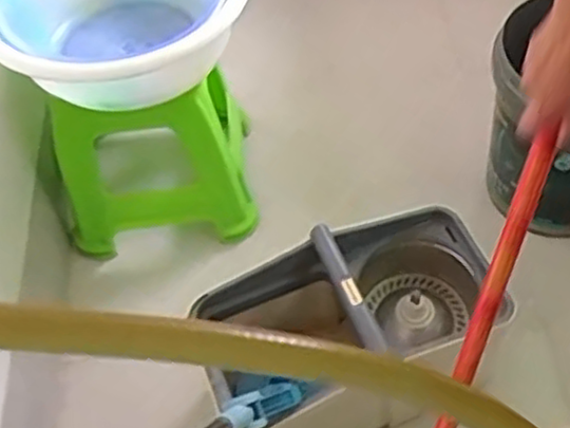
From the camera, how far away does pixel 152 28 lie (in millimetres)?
1254

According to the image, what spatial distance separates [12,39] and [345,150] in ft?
2.263

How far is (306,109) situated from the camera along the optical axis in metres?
1.638

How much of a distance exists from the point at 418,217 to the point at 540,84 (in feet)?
1.874

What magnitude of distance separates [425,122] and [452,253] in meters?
0.540

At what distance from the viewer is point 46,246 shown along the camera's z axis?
1.324 metres

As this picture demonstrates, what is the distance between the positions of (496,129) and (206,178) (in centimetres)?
52.0

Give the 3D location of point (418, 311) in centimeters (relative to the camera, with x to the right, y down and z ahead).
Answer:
(20.5, 14.7, 110.5)

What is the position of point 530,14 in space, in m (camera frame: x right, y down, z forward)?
(0.412, -0.335, 1.188)

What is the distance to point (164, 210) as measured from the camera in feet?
4.400

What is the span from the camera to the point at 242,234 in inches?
54.85

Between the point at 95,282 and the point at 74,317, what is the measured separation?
112.9cm

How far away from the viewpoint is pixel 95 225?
129.2 centimetres

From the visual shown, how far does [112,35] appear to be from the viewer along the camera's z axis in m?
1.245

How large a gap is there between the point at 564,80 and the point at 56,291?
39.65 inches

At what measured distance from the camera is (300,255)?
1089 millimetres

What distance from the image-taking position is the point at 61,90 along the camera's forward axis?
1.075 meters

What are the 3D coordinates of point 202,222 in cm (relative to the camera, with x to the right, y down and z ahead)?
(-14.2, 1.5, 135.5)
